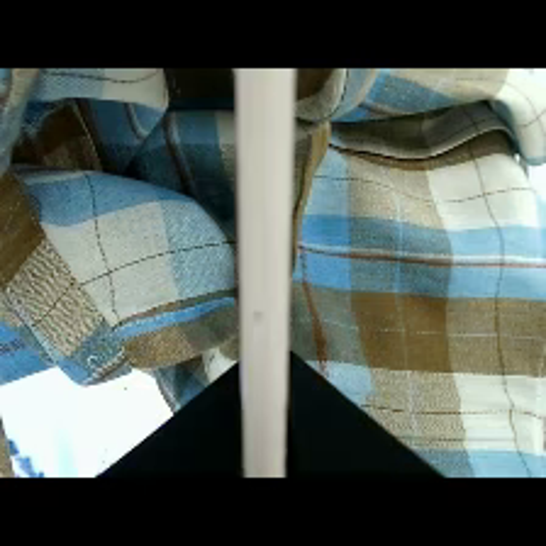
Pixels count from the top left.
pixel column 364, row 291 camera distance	336mm
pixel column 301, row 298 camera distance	326mm
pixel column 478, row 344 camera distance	348mm
